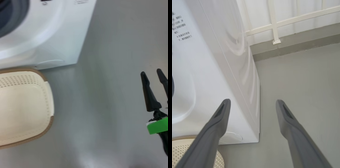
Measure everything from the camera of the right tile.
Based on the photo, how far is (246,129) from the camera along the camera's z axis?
0.36 metres

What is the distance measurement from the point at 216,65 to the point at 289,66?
64.2 centimetres

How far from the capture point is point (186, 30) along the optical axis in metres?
0.18

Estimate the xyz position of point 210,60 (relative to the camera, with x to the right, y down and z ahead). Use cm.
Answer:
(-8.8, -4.5, 21.6)

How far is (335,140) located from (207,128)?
0.45 meters

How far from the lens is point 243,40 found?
0.47m

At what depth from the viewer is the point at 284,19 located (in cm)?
85.9

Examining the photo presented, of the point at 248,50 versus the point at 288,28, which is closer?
the point at 248,50

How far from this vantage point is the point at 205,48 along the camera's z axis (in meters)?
0.20

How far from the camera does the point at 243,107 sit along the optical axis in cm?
32.9

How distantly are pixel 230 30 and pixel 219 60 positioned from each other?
14.1 cm

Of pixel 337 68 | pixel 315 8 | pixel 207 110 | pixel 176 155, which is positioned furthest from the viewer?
pixel 315 8

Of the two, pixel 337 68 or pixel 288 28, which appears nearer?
pixel 337 68

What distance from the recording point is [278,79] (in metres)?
0.70

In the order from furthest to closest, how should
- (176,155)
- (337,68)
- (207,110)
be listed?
(337,68) > (176,155) > (207,110)

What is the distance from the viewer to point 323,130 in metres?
0.41

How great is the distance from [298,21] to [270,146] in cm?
85.3

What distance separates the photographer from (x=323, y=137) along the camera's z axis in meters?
0.40

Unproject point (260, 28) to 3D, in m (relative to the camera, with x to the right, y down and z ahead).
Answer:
(0.034, -0.416, 0.851)

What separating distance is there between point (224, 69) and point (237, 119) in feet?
0.52

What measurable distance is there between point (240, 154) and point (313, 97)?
399mm

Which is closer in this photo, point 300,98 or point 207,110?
point 207,110

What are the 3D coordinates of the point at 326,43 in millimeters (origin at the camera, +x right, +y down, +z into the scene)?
(508, -290, 837)
